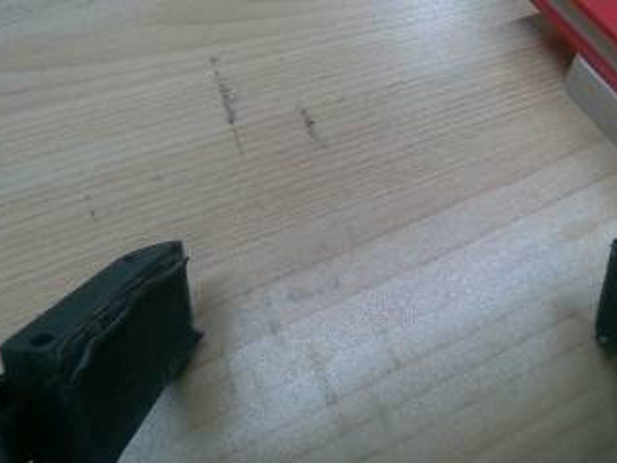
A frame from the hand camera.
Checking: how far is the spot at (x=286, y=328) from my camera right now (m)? 0.099
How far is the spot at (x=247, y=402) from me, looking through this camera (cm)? 9.3
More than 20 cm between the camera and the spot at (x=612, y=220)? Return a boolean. false
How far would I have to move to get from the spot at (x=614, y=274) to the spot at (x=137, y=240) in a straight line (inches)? 4.3
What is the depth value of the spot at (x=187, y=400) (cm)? 9.4
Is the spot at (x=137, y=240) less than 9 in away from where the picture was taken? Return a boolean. true
